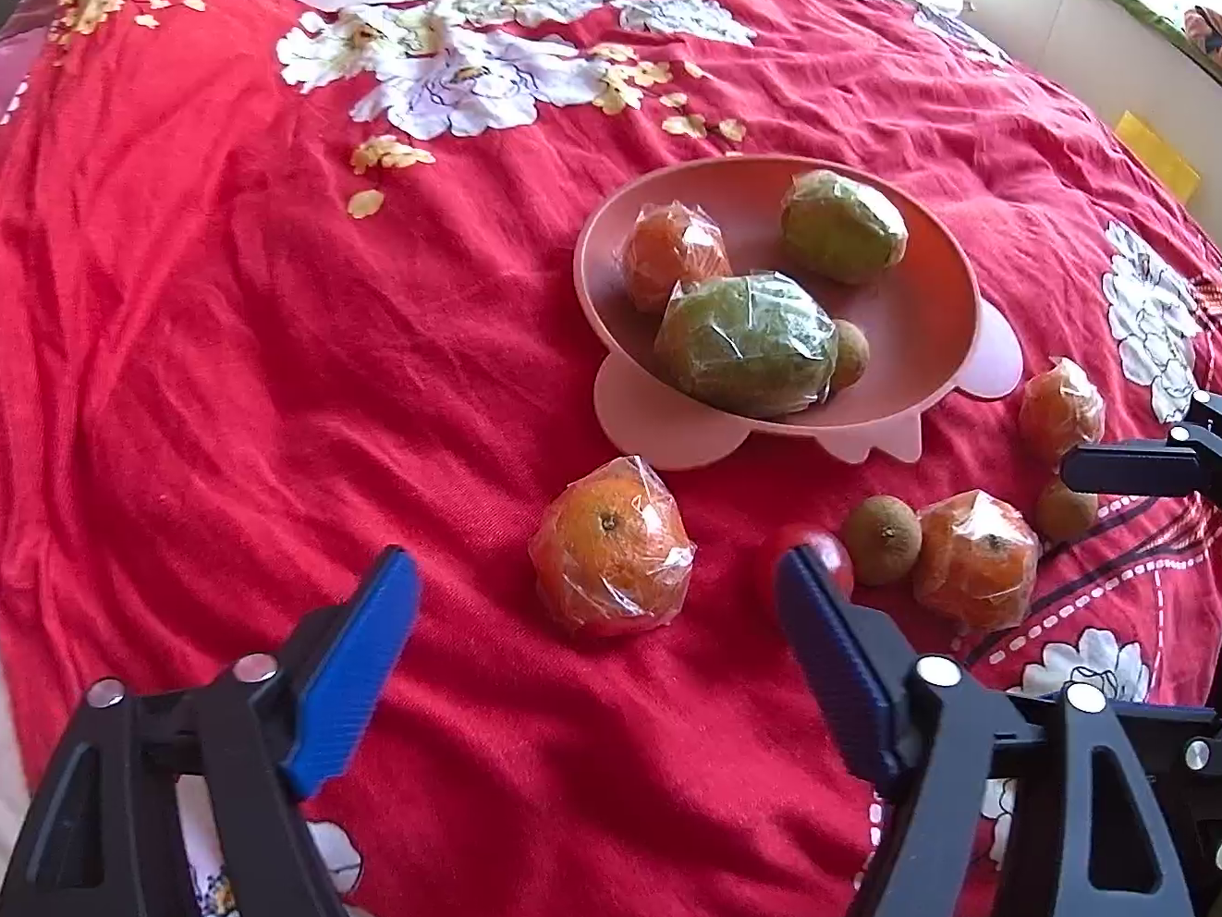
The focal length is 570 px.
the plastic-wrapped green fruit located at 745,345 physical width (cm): 5.4
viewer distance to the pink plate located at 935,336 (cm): 18.5
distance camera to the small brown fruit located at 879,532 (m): 0.143
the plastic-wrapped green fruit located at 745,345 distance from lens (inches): 6.2
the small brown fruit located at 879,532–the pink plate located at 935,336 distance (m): 0.089
